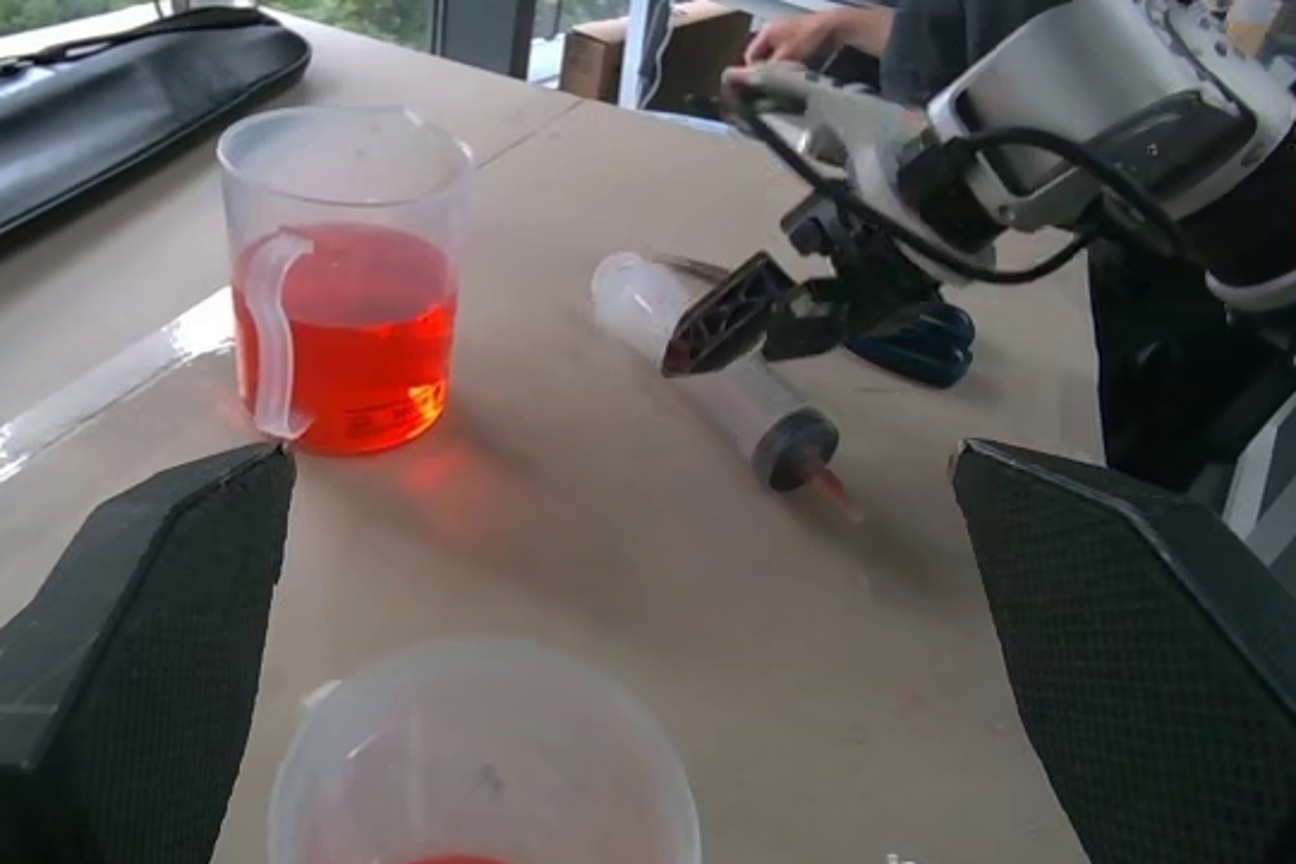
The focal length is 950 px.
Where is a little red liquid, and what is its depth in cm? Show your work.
Pixel: (379, 367)
Opposite edges: (293, 341), (451, 333)
Apparent span = √((451 - 293)² + (341 - 333)²) = 158 px
True span ≈ 5.4 cm
Depth = focal length · true span / apparent span = 950 · 5.4 / 158 = 32.5 cm
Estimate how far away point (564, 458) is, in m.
0.356
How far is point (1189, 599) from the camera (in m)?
0.067
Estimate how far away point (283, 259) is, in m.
0.297
